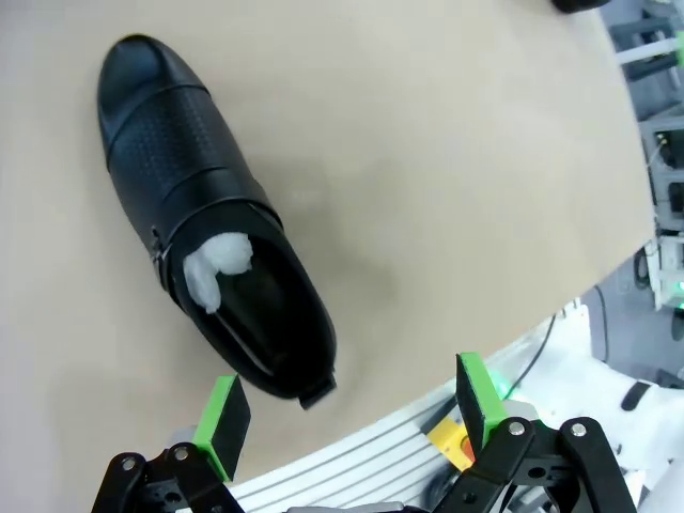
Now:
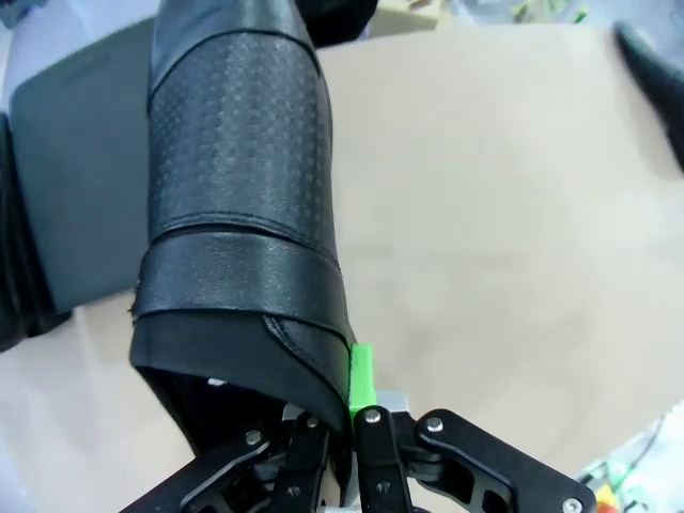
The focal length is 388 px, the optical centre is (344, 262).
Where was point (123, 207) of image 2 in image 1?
out of view
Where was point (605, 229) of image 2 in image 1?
[426, 54]
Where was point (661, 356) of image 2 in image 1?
[534, 240]
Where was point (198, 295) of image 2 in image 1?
moved
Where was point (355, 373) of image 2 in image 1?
moved
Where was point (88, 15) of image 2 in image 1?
out of view
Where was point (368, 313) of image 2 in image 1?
[57, 186]
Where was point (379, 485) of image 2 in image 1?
on the gripper
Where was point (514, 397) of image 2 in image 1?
hidden
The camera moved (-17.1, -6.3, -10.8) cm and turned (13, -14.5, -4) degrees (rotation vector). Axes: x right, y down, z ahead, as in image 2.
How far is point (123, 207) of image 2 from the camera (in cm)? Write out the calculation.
Match in image 1: out of view, so can't triangulate
Depth ≈ 31.2 cm
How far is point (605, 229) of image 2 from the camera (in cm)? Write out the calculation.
Match in image 1: (426, 54)
Lens distortion: too large to triangulate
Depth ≈ 41.3 cm
